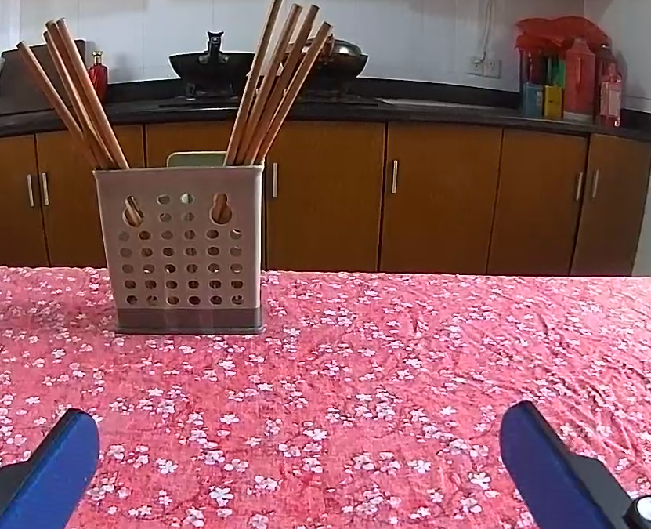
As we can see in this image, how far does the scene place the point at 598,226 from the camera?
67.17 inches

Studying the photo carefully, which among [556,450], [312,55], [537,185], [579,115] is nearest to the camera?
[556,450]

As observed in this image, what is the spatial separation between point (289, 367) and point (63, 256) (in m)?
1.419

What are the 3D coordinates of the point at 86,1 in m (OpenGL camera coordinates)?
(-1.010, 1.137, -1.672)

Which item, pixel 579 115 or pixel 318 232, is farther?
pixel 579 115

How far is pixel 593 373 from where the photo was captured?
1.173ft

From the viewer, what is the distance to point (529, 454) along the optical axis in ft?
0.306

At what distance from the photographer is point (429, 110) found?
1.524 metres

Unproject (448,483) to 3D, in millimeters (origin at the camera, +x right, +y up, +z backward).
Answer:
(71, -124, -249)

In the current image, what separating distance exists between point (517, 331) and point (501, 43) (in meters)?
1.986

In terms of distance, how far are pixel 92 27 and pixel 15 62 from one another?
1.248 feet

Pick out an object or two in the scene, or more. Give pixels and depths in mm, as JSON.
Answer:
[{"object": "perforated beige utensil holder", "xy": [186, 251], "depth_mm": 374}, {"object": "table", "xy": [537, 357], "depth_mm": 384}]

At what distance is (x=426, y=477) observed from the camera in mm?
255

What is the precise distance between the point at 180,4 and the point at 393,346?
74.46 inches

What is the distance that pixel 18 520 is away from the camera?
64 mm

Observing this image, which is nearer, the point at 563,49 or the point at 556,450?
the point at 556,450

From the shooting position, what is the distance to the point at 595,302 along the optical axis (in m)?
0.499

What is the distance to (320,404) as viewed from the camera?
31.8 centimetres
